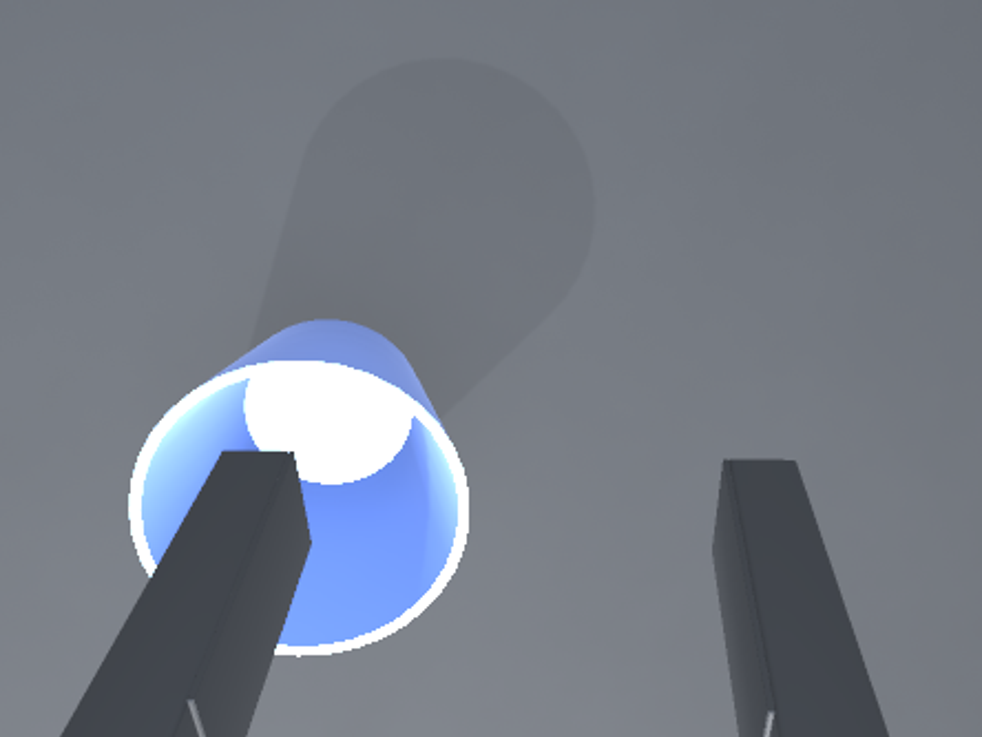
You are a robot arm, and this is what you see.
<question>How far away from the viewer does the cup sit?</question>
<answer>Approximately 0.341 meters</answer>
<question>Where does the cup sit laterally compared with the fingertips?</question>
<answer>Left 0.072 meters</answer>
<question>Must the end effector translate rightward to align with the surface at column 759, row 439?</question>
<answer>Yes</answer>
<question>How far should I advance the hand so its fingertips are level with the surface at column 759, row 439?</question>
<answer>Approximately 0.182 meters</answer>
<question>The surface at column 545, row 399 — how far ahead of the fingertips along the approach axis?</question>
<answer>Approximately 0.175 meters</answer>
